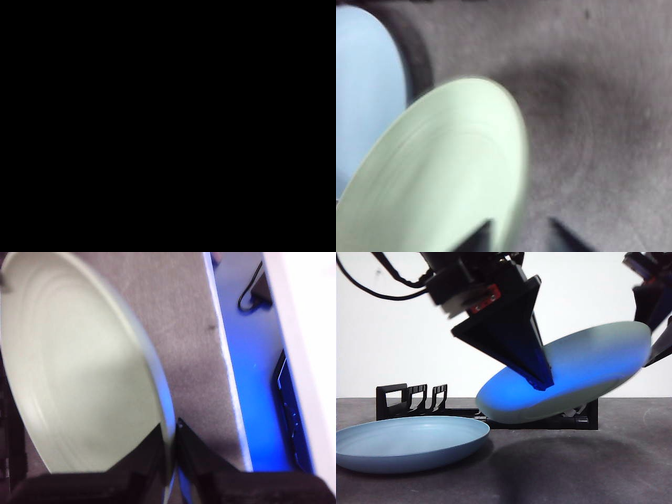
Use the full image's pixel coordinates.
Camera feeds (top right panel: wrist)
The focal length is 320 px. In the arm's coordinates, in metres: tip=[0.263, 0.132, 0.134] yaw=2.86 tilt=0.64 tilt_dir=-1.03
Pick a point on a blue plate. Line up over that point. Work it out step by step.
Blue plate: at (345, 93)
Going straight down, the gripper lands at: (605, 213)
Offset right in the picture ≈ -0.295 m
Offset up in the picture ≈ 0.120 m
Picture right, in the arm's axes = (cos(yaw), sin(yaw)) = (cos(2.86), sin(2.86)) = (-0.961, 0.278)
Picture up, in the arm's axes = (-sin(yaw), cos(yaw)) = (-0.278, -0.961)
Move = offset right × picture right + offset up × picture up = -0.295 × (-0.961, 0.278) + 0.120 × (-0.278, -0.961) = (0.250, -0.197) m
Target = tip + move = (0.263, 0.132) + (0.250, -0.197) = (0.513, -0.065) m
Distance to move = √(0.250² + (-0.197)²) = 0.318 m
Lined up before moving (within 0.02 m)? 0.318 ≥ 0.02, so no
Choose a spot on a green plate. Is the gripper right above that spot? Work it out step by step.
Green plate: at (431, 193)
Going straight down, the gripper lands at: (605, 213)
Offset right in the picture ≈ -0.106 m
Offset up in the picture ≈ 0.012 m
Picture right, in the arm's axes = (cos(yaw), sin(yaw)) = (cos(2.86), sin(2.86)) = (-0.961, 0.278)
Picture up, in the arm's axes = (-sin(yaw), cos(yaw)) = (-0.278, -0.961)
Move = offset right × picture right + offset up × picture up = -0.106 × (-0.961, 0.278) + 0.012 × (-0.278, -0.961) = (0.099, -0.041) m
Target = tip + move = (0.263, 0.132) + (0.099, -0.041) = (0.362, 0.091) m
Distance to move = √(0.099² + (-0.041)²) = 0.107 m
Lined up (within 0.02 m)? 0.107 ≥ 0.02, so no
